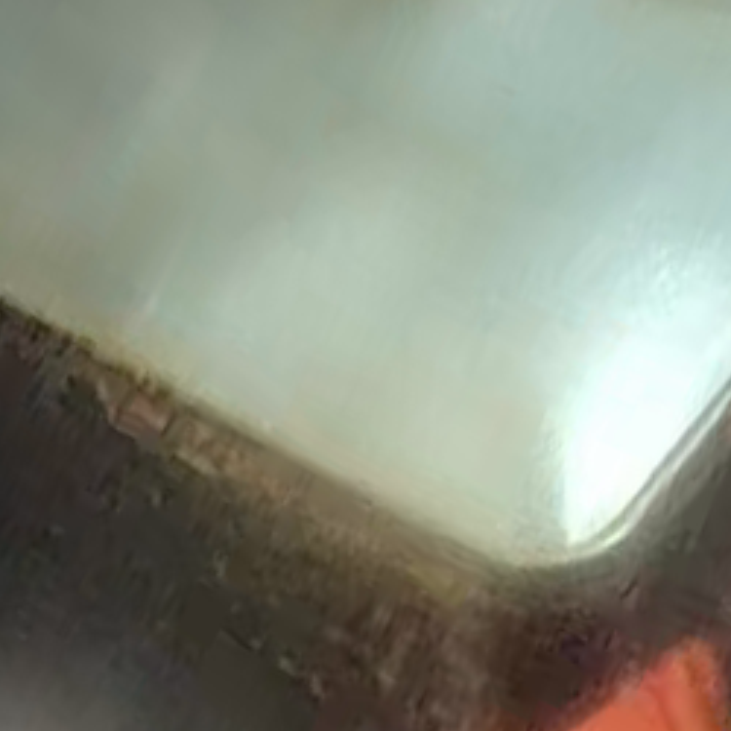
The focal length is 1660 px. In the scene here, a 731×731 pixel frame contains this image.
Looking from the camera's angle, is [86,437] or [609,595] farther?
[86,437]

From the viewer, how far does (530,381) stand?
32.93 inches

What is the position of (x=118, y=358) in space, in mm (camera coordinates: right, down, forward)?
(-84, -2, 561)

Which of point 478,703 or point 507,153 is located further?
point 507,153

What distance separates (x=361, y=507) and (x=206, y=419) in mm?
60

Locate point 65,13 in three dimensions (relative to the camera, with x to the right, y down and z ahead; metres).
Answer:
(-0.153, -0.181, 0.833)

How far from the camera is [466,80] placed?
0.773m

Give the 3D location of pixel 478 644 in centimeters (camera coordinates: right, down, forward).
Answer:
(3.4, 8.6, 53.2)

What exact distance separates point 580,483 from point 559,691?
0.313m

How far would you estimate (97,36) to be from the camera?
0.837m

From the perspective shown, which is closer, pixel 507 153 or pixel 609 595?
pixel 609 595

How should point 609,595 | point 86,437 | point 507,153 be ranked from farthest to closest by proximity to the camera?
point 507,153 → point 86,437 → point 609,595

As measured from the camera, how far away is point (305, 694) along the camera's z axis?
2.033ft

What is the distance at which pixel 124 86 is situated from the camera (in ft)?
2.742

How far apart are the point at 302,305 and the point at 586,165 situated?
170mm

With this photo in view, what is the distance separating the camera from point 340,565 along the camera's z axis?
55.7 centimetres

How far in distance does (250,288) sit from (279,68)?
0.117 metres

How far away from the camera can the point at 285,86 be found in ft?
2.678

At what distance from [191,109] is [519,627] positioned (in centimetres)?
38.6

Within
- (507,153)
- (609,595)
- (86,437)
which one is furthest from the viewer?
(507,153)

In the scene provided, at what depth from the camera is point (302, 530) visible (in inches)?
21.96

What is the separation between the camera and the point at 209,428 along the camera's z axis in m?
0.555

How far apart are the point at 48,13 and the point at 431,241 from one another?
23.1cm
